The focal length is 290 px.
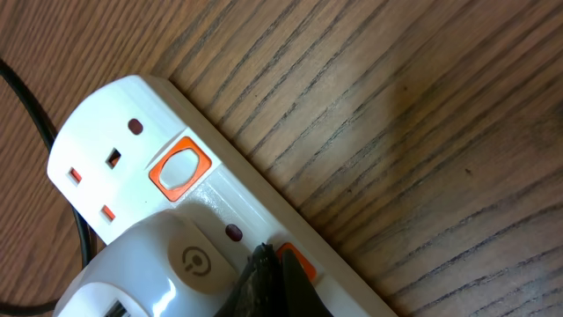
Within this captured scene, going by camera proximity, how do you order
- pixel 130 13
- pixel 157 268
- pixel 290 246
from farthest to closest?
pixel 130 13 → pixel 290 246 → pixel 157 268

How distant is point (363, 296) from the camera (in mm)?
106

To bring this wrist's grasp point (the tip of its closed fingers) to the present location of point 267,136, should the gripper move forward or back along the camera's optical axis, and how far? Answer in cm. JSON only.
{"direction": "forward", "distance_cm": 2.4}

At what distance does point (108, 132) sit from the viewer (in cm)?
11.1

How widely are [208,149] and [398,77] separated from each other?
7.3 cm

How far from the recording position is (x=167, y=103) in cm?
11.0

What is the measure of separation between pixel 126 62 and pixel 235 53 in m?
0.056

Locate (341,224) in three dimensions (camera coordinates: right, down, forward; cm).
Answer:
(2.6, 2.7, 11.6)

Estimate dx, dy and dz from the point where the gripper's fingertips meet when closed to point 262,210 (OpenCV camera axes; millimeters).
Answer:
(-6, -15, 8)

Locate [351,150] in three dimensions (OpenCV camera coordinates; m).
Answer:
(0.028, -0.003, 0.110)

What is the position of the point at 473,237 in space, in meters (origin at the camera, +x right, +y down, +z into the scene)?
(0.071, 0.029, 0.102)

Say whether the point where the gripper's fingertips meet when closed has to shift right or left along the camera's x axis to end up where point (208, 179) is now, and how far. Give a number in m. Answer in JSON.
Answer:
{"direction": "left", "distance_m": 0.026}

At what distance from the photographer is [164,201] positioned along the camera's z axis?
107 mm

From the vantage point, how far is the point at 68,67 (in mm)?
144

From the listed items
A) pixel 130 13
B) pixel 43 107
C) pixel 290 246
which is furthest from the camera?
pixel 43 107

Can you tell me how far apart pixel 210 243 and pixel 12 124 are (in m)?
0.157

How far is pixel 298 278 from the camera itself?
0.070 m

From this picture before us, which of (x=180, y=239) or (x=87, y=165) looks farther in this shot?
(x=87, y=165)

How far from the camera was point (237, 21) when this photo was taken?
0.374 feet

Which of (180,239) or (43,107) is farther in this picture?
(43,107)

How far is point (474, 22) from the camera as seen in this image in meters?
0.091

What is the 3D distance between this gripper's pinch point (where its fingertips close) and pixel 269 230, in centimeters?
1.2

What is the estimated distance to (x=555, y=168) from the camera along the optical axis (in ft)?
0.301

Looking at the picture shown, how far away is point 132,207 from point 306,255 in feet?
0.232

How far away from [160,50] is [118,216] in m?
0.074

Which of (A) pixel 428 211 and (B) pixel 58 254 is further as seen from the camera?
(B) pixel 58 254

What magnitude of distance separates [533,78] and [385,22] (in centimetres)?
4.9
